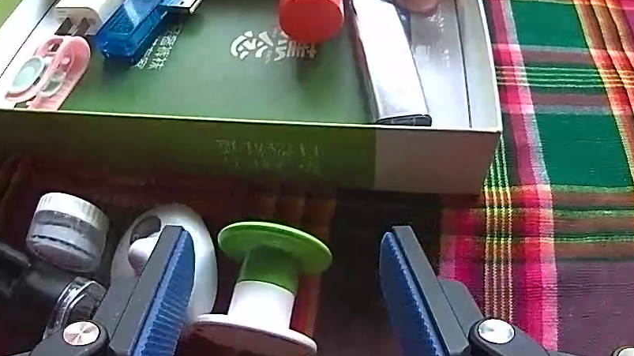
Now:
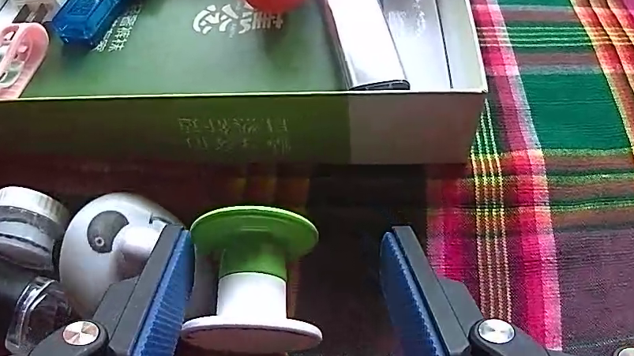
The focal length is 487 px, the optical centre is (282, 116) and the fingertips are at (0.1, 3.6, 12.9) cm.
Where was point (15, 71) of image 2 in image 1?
[57, 81]
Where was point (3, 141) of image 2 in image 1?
[42, 149]
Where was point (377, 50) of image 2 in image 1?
[403, 84]
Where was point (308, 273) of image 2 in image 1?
[326, 291]
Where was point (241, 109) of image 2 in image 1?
[275, 134]
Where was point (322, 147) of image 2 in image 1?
[348, 173]
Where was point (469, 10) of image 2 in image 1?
[490, 49]
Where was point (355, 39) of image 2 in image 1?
[383, 73]
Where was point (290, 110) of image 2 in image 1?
[322, 138]
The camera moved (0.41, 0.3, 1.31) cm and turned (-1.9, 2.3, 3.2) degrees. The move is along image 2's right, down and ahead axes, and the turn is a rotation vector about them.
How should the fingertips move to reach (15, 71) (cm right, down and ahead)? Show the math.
Match in image 1: (57, 81)
Lens distortion: too large to triangulate
Depth by eye ~ 18.9 cm
Right of the camera ~ -11.7 cm
Down from the camera ~ -2.0 cm
From the fingertips = (right, down, depth) - fingertips = (-11.7, -2.0, 18.9) - (0.1, 3.6, 12.9) = (-11.8, -5.6, 6.0) cm
Would the fingertips close on that exact spot? no
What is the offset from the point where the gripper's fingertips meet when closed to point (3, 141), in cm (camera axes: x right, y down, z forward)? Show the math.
Match in image 1: (42, 149)
Lens distortion: too large to triangulate
Depth by eye ~ 16.5 cm
Right of the camera ~ -10.7 cm
Down from the camera ~ 1.0 cm
From the fingertips = (right, down, depth) - fingertips = (-10.7, 1.0, 16.5) - (0.1, 3.6, 12.9) = (-10.8, -2.6, 3.6) cm
Would the fingertips close on that exact spot? no
